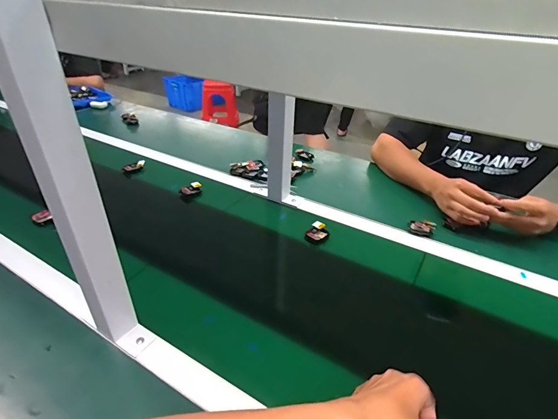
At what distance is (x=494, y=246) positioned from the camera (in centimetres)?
66.5

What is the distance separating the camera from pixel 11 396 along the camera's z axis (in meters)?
0.404

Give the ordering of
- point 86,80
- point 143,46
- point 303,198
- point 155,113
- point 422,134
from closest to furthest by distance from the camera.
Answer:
point 143,46
point 303,198
point 422,134
point 155,113
point 86,80

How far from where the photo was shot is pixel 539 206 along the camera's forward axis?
2.086 feet

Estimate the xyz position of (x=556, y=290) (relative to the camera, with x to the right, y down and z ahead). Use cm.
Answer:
(46.7, 13.7, 57.7)

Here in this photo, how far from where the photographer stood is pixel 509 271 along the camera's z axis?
61.0cm

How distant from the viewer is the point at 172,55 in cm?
37.0

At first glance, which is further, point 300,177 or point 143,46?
point 300,177

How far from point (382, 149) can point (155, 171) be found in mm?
597

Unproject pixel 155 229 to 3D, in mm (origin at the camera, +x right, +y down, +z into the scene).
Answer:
(-332, 54, 920)

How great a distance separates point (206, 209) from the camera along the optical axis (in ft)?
2.651

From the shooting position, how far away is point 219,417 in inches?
11.35

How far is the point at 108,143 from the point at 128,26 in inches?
33.20

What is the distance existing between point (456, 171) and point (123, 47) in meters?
0.897

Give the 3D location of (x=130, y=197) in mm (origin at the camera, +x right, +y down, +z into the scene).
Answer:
(-395, -33, 912)

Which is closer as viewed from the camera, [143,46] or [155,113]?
[143,46]

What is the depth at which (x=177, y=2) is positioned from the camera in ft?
0.709

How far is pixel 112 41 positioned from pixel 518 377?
1249mm

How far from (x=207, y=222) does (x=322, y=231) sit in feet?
1.009

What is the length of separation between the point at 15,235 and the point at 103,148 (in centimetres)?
37.5

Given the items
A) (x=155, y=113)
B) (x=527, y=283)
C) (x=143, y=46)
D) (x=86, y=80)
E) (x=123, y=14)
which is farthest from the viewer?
(x=86, y=80)

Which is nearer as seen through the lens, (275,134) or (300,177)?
(275,134)

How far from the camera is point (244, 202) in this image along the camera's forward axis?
2.641ft
